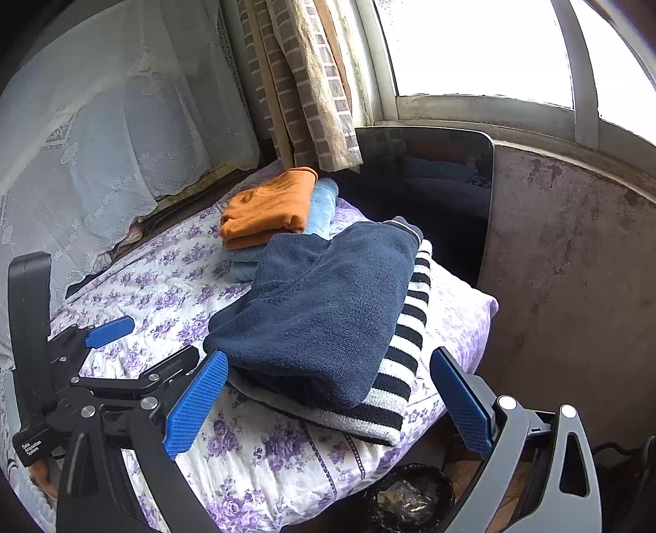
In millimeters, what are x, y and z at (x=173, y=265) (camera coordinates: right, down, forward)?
(-396, -37, 552)

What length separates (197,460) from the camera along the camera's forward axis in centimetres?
19.2

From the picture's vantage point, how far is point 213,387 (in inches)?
3.77

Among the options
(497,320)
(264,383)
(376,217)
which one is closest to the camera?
(264,383)

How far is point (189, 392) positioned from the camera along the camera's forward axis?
76 millimetres

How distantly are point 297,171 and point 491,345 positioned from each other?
0.654 metres

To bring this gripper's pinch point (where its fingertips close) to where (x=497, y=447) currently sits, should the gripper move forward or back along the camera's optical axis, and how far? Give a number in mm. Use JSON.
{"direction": "back", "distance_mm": 79}

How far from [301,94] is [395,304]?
0.481 metres

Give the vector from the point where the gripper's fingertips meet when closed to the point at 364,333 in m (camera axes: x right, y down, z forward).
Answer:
(0.022, -0.001, 0.033)

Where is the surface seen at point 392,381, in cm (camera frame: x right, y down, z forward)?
(5.1, 8.3, 19.1)

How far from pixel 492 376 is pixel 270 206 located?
0.762 meters

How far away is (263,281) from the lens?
0.250 m

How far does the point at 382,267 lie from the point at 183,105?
2.992 ft

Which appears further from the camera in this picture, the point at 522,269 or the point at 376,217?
the point at 376,217

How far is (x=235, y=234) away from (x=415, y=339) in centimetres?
30.3

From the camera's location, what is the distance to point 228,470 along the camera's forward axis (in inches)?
7.22

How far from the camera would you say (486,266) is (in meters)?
0.489

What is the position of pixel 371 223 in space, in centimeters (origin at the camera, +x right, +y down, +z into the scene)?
(4.8, -6.6, 28.8)

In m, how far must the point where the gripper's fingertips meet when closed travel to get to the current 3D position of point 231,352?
0.089

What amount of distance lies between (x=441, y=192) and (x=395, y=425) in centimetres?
48.5

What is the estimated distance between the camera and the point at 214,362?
10.0 centimetres

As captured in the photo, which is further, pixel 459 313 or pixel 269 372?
pixel 459 313

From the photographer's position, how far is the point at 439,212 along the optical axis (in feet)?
1.749

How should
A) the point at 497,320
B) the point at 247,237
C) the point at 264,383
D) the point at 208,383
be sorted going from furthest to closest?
1. the point at 497,320
2. the point at 247,237
3. the point at 264,383
4. the point at 208,383

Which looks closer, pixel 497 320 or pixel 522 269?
pixel 522 269

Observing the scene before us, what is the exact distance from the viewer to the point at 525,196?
34.3 cm

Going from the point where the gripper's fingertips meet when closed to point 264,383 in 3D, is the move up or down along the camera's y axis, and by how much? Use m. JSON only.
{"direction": "down", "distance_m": 0.052}
